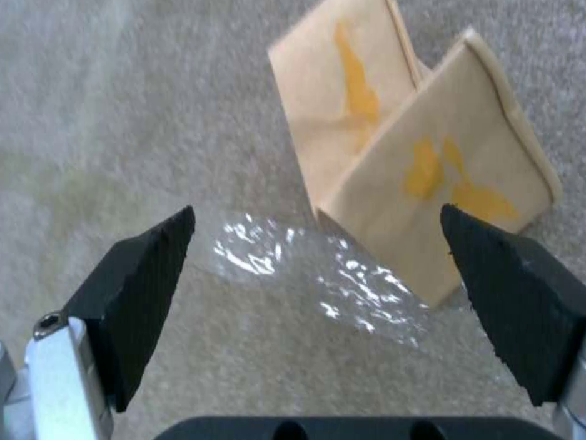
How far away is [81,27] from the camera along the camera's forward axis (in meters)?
0.397

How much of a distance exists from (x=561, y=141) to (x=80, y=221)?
422 mm

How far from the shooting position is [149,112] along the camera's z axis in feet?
1.040

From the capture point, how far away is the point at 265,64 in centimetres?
26.7

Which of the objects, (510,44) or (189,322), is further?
(189,322)

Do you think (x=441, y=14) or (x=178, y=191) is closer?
(x=441, y=14)

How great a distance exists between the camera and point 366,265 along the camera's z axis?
0.205 meters

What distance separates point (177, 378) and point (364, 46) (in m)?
0.232

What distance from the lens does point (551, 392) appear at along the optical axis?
0.246 ft

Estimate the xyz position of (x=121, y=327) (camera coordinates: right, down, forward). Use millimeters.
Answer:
(-43, 20, 76)

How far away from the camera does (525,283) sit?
8.1 centimetres

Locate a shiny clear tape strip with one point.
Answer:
(319,281)

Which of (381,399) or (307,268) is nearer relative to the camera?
(381,399)

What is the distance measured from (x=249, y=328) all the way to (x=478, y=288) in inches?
6.61

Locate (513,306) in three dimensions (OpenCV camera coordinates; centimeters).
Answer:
(6.3, 1.9, 8.6)

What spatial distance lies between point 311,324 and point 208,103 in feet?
0.593

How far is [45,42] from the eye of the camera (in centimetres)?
42.7

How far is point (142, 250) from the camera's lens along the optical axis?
9.0 cm
